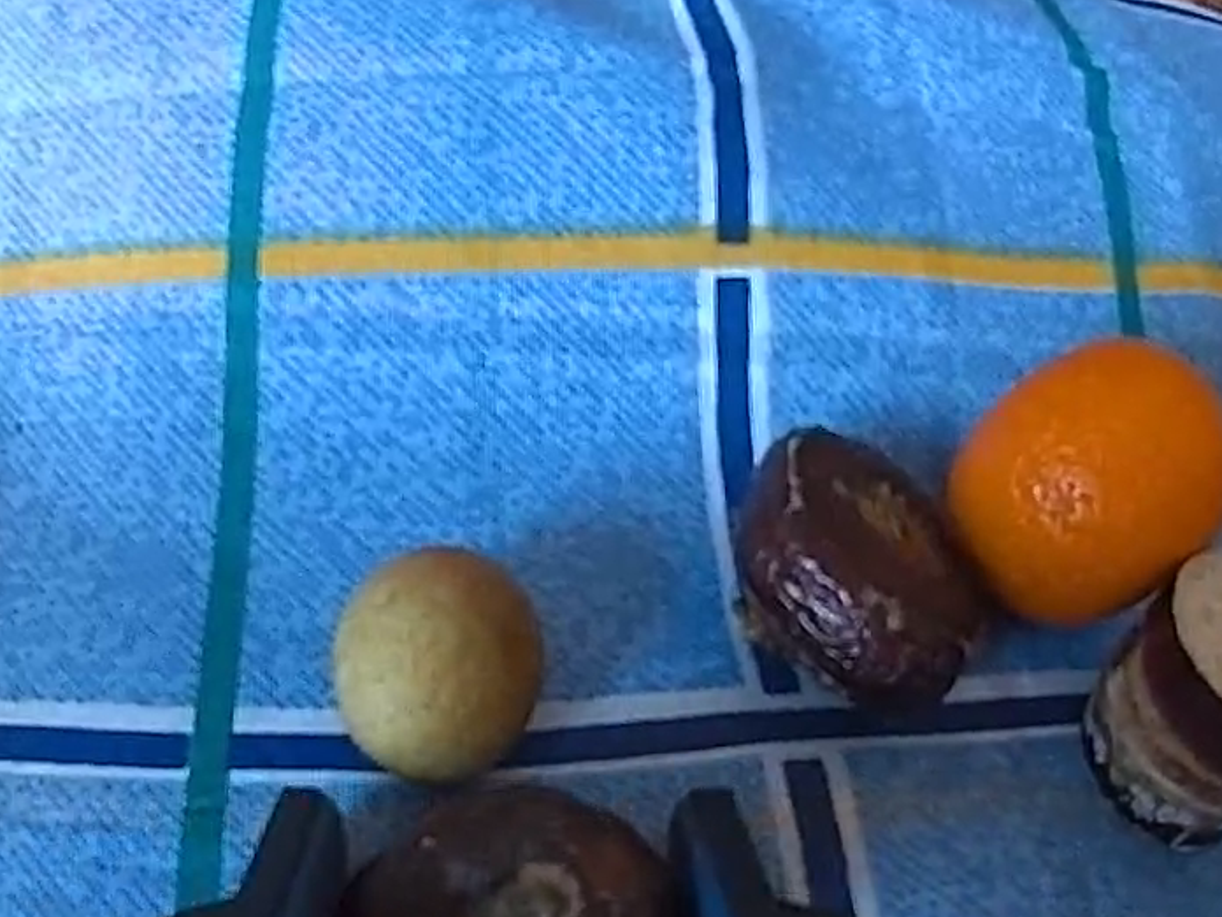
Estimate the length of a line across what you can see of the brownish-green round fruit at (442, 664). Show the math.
Real size ≈ 2.5 cm
Edges: (332, 664), (543, 664)
Size in the image = 543 − 332 = 211 px
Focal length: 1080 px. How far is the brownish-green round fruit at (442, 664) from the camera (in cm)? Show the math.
Distance from the camera = focal length × real size / size in the image = 1080 × 2.5 / 211 = 12.8 cm
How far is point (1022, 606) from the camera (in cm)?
14.3
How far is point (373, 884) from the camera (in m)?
0.104
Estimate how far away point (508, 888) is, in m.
0.100
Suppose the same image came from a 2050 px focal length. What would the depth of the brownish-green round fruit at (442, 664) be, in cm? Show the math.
Distance from the camera = focal length × real size / size in the image = 2050 × 2.5 / 211 = 24.3 cm
